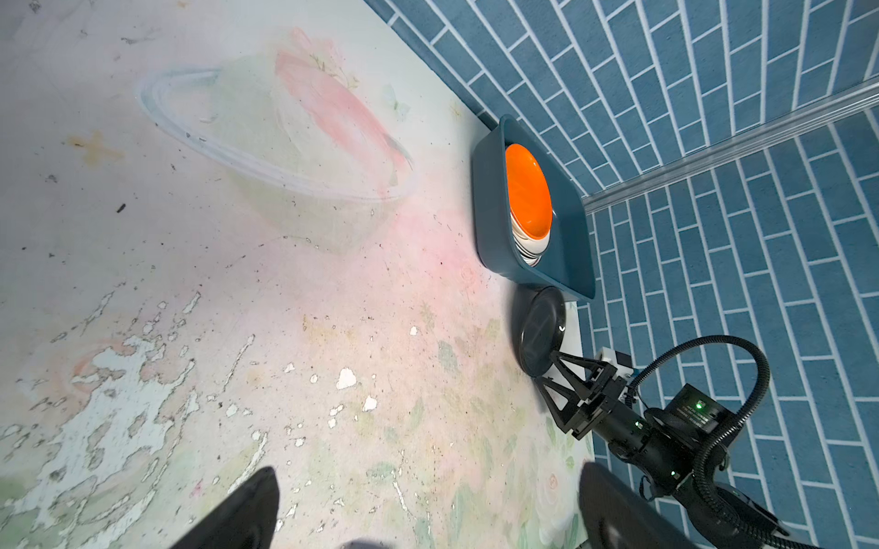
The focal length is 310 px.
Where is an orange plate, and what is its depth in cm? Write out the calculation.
Position in the image: (526, 181)
Edges: (522, 146), (535, 238)
Apparent span = √((535 - 522)² + (238 - 146)²) = 93 px
Real span ≈ 14.8 cm
Distance = focal length × real span / apparent span = 310 × 14.8 / 93 = 49.3 cm
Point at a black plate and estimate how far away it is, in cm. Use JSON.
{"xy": [541, 334], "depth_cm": 54.2}
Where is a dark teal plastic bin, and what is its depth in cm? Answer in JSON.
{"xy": [563, 269], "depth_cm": 68.8}
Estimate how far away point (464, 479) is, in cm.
37.9
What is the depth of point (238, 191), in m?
0.255
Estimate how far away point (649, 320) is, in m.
0.713
